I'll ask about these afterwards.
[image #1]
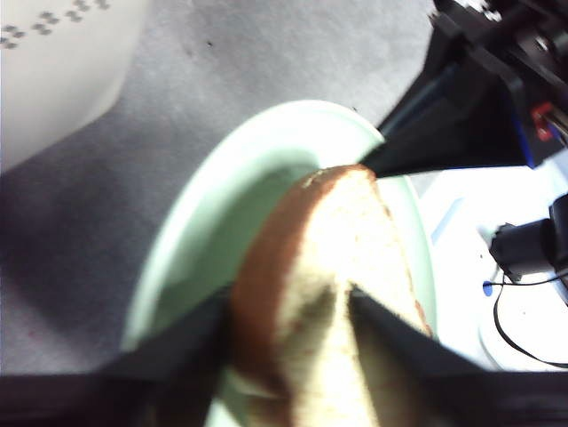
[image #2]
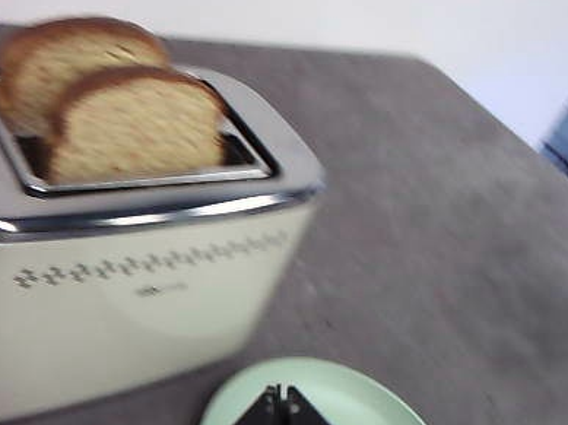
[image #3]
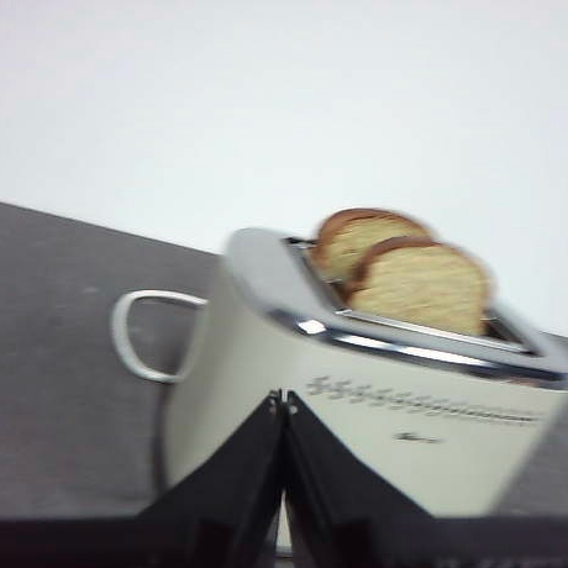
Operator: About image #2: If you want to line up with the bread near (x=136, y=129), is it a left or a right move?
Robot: left
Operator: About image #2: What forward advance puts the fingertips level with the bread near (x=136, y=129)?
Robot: roughly 25.2 cm
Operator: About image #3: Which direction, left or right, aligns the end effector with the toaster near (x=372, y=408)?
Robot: right
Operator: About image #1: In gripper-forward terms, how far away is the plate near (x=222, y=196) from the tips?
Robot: roughly 2.3 cm
